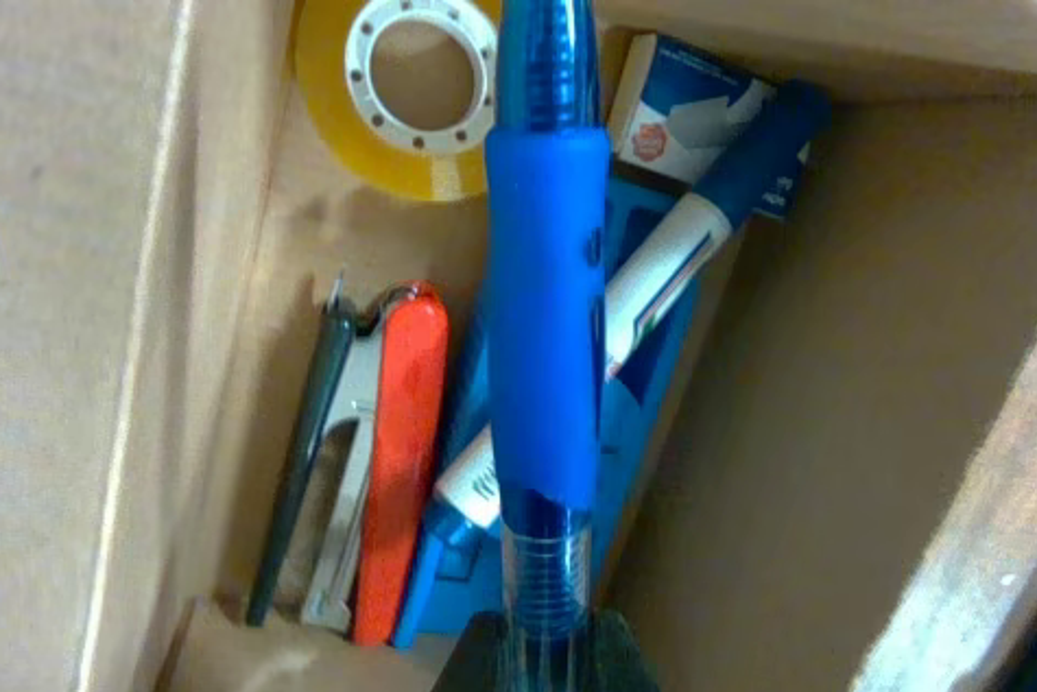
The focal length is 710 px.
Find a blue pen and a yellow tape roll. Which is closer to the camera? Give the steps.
Blue pen: pixel (549, 142), depth ≈ 6.5 cm
Yellow tape roll: pixel (424, 164), depth ≈ 16.6 cm
Compare the depths: 6.5 < 16.6
Answer: blue pen
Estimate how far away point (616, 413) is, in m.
0.188
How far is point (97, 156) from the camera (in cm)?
7.8
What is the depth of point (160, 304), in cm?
9.1
